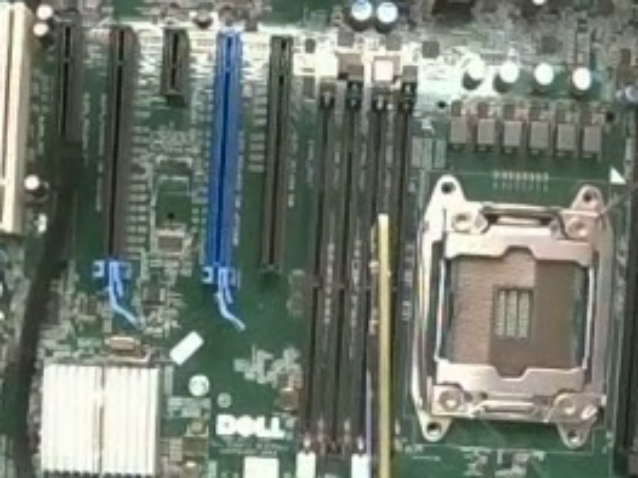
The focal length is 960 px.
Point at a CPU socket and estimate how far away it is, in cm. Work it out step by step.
Pixel: (510, 275)
Endpoints: (507, 420), (518, 204)
Span in pixels = √((518 − 507)² + (420 − 204)²) = 216 px
Physical span ≈ 8.4 cm
Distance = focal length × physical span / span in pixels = 960 × 8.4 / 216 = 37.3 cm
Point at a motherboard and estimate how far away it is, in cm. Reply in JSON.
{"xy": [413, 192], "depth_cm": 37.4}
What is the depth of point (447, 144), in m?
0.373
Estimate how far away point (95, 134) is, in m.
0.371
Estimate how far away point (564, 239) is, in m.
0.374
